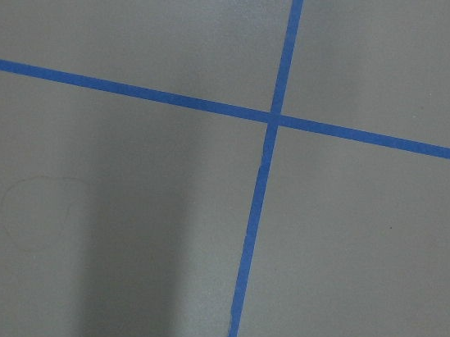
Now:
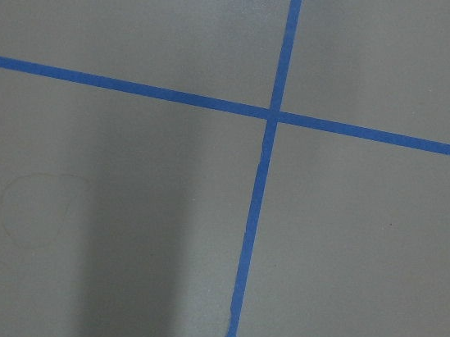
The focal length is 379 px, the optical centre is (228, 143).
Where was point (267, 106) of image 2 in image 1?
[268, 109]
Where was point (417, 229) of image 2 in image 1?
[417, 233]
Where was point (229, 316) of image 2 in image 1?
[230, 319]
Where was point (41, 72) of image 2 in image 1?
[42, 75]
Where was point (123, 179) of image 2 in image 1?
[124, 182]
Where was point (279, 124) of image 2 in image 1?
[279, 127]
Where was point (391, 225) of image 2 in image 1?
[391, 228]
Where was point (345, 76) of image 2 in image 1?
[346, 80]
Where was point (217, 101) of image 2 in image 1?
[218, 104]
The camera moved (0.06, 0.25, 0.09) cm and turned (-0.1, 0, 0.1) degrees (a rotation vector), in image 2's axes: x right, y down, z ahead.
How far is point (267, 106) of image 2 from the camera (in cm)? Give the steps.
Match in image 1: (268, 109)
Lens distortion: small
With the camera's turn undone = (268, 109) rotated by (0.1, 0, -0.1) degrees = (268, 108)
Shift in y = 108 − 106 = 2 px, too small to triangulate
Depth by eye ≈ 35.3 cm
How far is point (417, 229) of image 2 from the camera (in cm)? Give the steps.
Match in image 1: (417, 233)
Lens distortion: small
With the camera's turn undone = (417, 233) rotated by (0.1, 0, -0.1) degrees = (417, 232)
Shift in y = 232 − 229 = 3 px, too small to triangulate
Depth by eye ≈ 35.5 cm
